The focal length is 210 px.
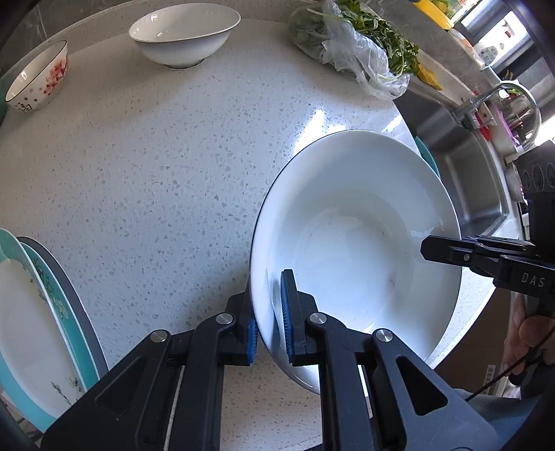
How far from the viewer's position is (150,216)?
16.0cm

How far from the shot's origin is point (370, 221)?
163 mm

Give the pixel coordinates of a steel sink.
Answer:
(475, 180)

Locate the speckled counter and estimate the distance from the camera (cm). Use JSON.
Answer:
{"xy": [166, 166], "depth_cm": 17.1}

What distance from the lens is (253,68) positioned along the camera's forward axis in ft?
0.73

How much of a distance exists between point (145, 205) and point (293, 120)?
0.579 feet

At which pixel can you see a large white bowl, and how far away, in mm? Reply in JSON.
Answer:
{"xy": [357, 243], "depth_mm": 159}

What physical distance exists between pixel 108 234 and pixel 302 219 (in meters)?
0.16

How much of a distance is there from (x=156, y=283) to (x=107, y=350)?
3.32 inches

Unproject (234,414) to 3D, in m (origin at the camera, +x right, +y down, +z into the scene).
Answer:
(-0.035, 0.167, 0.140)

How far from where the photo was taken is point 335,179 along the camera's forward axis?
5.66 inches

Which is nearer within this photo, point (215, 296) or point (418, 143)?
point (215, 296)

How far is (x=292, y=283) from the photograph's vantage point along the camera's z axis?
0.339 ft

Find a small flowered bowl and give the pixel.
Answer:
(37, 81)

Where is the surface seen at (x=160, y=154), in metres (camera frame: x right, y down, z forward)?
(-0.105, -0.072, 0.172)

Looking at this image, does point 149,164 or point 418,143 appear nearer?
point 149,164

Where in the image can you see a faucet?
(475, 104)

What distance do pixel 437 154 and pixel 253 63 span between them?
3.060 ft

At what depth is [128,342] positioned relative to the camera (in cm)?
13.2

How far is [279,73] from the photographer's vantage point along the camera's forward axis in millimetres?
232

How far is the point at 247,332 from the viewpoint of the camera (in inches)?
2.94

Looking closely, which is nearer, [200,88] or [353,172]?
[353,172]
